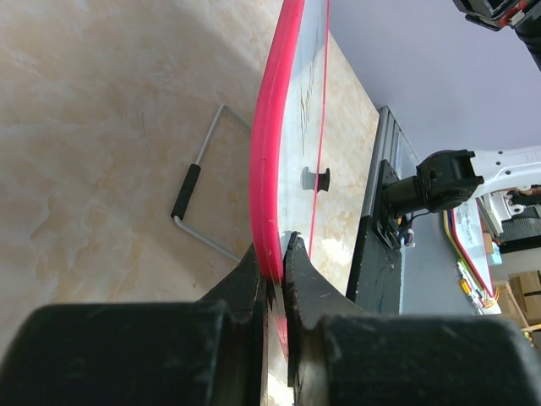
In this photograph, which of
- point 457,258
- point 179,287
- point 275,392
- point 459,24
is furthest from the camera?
point 457,258

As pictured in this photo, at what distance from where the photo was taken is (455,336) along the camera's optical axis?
0.03 m

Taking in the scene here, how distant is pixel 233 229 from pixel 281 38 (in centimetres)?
23.3

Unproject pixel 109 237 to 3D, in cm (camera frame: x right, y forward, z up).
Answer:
(-11.0, 21.8, -2.2)

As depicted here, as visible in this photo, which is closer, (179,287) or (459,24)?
(179,287)

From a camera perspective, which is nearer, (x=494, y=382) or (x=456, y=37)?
(x=494, y=382)

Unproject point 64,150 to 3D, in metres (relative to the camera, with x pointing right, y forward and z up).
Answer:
(-0.135, 0.211, 0.034)

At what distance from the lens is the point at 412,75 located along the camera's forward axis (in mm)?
736

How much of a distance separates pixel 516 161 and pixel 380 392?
58.5 cm

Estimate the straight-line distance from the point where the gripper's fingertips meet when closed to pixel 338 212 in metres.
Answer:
0.33

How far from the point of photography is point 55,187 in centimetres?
20.1

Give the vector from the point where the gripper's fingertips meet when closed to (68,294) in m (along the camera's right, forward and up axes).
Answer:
(-0.122, 0.042, -0.034)

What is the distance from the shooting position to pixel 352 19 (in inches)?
27.43

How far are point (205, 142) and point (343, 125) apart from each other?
33.3cm

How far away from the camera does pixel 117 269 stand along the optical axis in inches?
8.50

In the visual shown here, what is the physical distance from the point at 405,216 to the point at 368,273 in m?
0.20

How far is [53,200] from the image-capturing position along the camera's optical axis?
0.20 m

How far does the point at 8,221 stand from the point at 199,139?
0.526ft

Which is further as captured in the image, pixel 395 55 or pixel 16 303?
pixel 395 55

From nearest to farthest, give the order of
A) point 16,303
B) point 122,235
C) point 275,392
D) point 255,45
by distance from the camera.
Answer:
point 16,303 → point 122,235 → point 275,392 → point 255,45

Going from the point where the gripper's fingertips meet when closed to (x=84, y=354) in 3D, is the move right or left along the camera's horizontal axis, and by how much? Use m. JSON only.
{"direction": "left", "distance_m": 0.019}

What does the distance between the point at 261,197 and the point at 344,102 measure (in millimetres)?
570

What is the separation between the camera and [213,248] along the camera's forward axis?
0.922 ft

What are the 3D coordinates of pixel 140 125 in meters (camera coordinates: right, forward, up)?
(-0.106, 0.259, 0.061)

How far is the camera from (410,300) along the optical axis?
1.857 ft

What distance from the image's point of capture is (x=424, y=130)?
2.670 ft

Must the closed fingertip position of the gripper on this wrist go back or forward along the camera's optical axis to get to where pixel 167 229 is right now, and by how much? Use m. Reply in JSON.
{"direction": "forward", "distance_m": 0.103}
